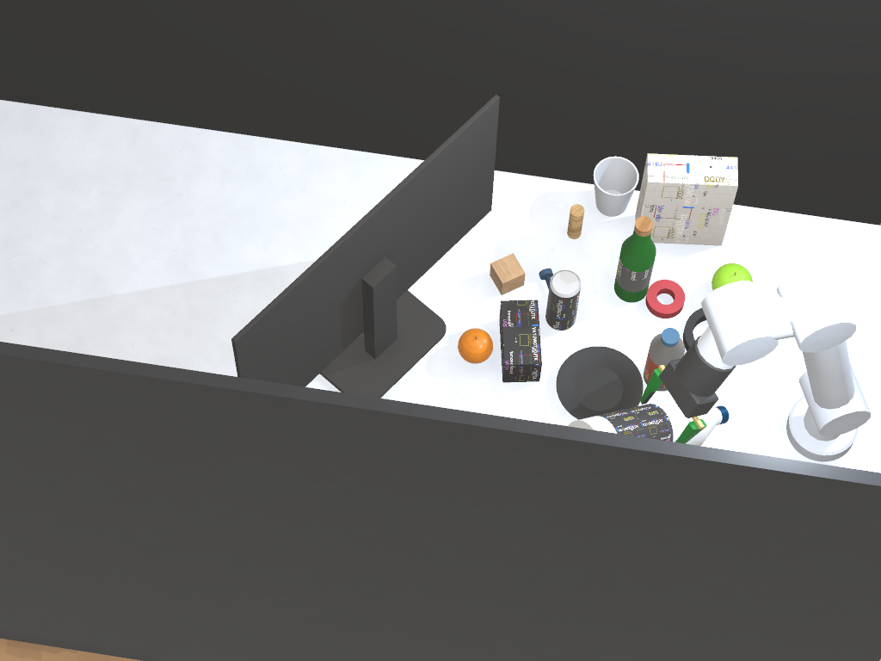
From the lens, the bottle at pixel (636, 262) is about 11.9 ft away.
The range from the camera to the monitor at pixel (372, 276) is 11.3 ft.
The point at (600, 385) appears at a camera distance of 12.1 ft.
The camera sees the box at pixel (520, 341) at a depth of 11.9 ft.
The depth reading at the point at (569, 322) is 12.1 ft.
